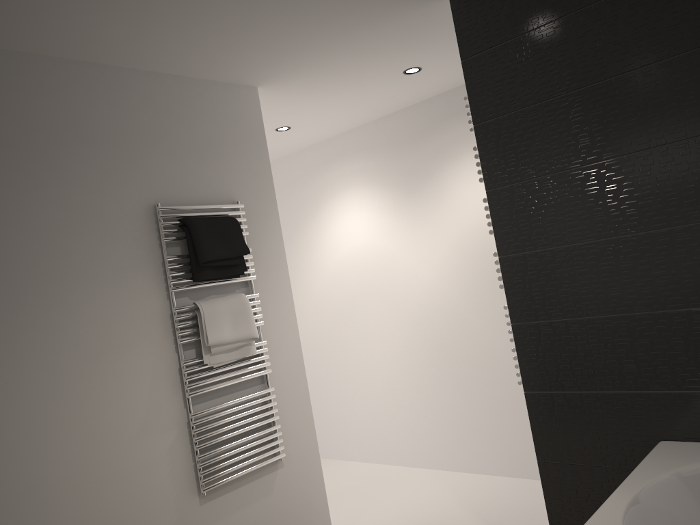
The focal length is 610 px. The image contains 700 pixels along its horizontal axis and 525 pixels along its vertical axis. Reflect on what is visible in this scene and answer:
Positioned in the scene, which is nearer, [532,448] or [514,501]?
[514,501]

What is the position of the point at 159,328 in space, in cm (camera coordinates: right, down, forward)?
(-82, 37, 262)

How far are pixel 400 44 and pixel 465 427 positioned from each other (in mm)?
2529

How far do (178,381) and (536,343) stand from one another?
1.52 m

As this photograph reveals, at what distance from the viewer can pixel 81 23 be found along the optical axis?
225cm

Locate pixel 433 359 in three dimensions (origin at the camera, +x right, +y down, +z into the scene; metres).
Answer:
(0.58, 0.81, 4.22)

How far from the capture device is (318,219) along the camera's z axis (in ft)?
16.0

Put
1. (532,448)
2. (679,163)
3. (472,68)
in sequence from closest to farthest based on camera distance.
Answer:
1. (679,163)
2. (472,68)
3. (532,448)

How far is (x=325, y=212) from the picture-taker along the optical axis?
15.8 ft

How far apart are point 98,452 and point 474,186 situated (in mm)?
2641

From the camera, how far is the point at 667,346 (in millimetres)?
2098

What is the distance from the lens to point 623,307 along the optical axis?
7.18ft

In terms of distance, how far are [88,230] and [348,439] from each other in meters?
3.05

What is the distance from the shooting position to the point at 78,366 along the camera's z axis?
2347 millimetres

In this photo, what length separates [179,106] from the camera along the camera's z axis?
9.47ft

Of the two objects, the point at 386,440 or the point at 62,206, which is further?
the point at 386,440

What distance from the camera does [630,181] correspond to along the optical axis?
7.02 feet

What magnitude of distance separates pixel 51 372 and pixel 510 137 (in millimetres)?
1990

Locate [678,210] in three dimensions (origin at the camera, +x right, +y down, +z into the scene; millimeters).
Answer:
(1108, -107, 2044)

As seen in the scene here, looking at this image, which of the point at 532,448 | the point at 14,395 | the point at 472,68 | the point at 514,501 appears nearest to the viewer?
the point at 14,395

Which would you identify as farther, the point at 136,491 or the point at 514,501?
the point at 514,501

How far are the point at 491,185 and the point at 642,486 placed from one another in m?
1.23

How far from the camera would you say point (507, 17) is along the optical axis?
2403 millimetres
